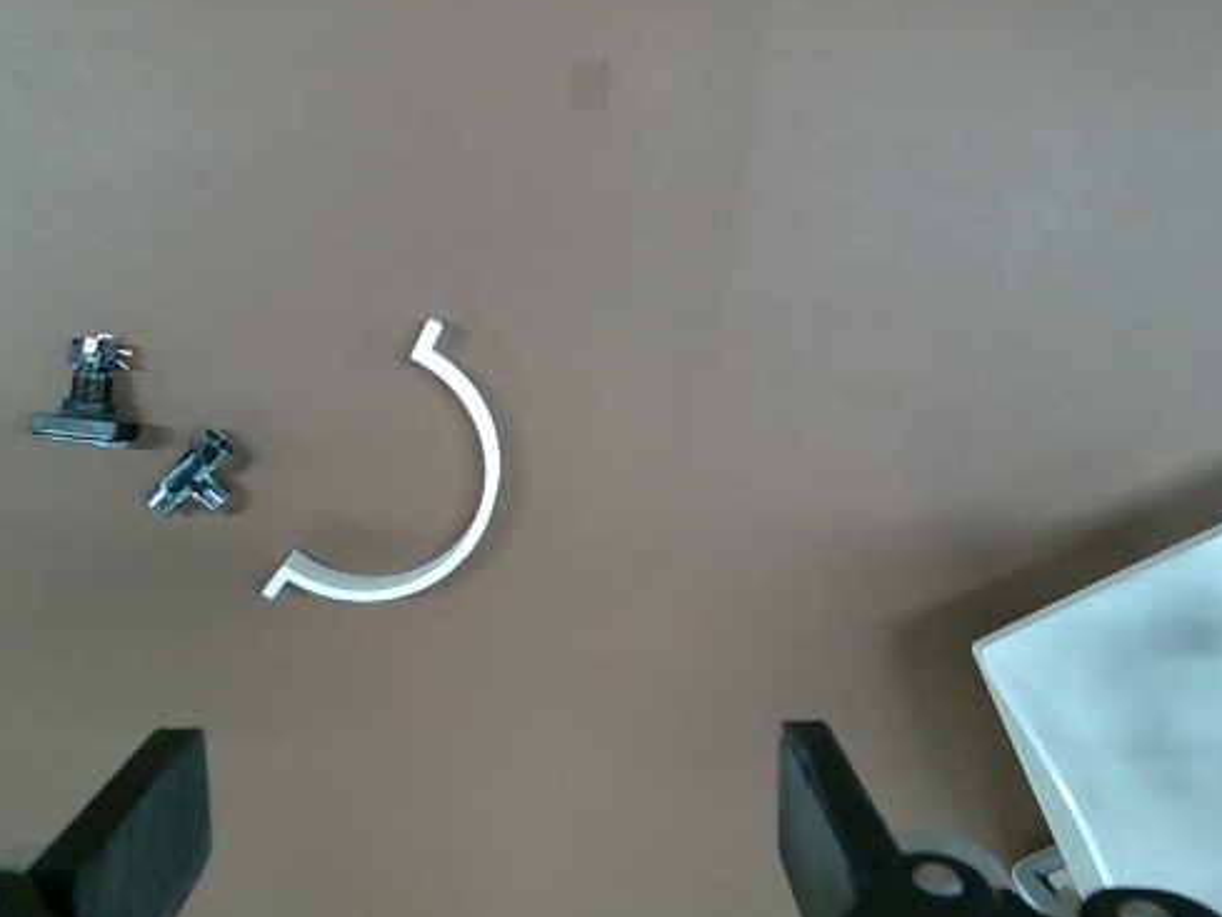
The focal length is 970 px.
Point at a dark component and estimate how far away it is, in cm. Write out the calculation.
Location: (83, 421)
Endpoints: (84, 338), (84, 443)
Apparent size = 443 − 338 = 105 px
Real size ≈ 6.2 cm
Depth = focal length × real size / apparent size = 970 × 6.2 / 105 = 57.3 cm
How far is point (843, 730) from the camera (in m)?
0.62
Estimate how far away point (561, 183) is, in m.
0.58
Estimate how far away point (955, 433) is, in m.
0.60
